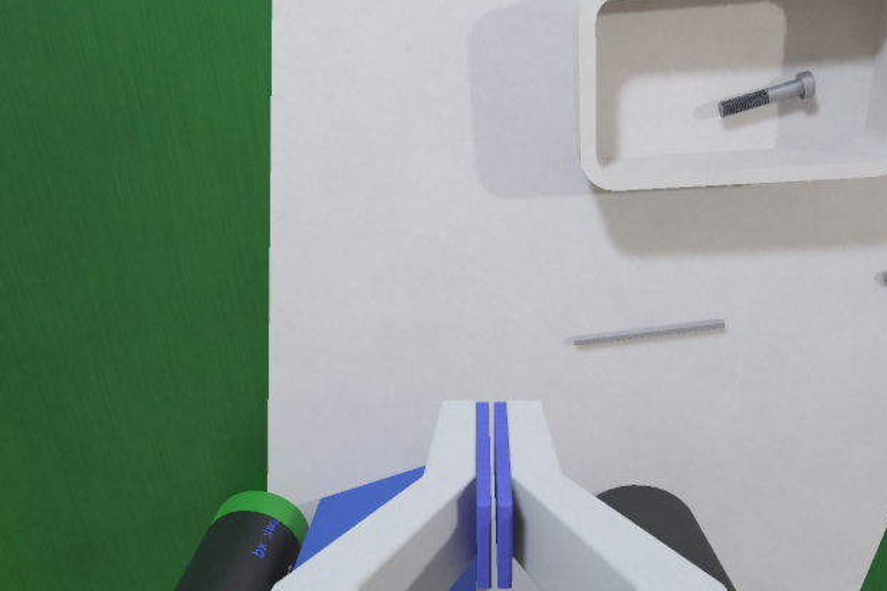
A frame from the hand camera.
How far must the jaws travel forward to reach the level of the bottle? 4.6 inches.
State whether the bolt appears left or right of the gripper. Right.
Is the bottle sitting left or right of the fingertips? Left.
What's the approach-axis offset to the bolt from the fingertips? 6.0 inches.
